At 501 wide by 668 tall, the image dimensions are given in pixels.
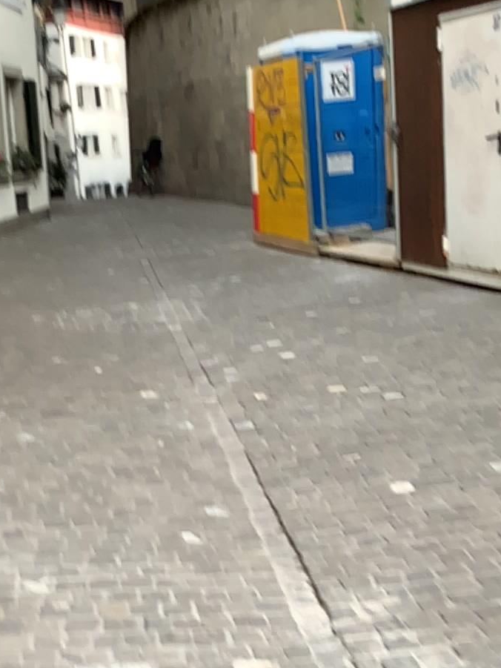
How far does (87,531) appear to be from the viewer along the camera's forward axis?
4388 millimetres

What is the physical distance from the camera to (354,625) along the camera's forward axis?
11.7 ft

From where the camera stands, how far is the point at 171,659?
332 centimetres

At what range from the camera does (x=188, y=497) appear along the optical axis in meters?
4.79
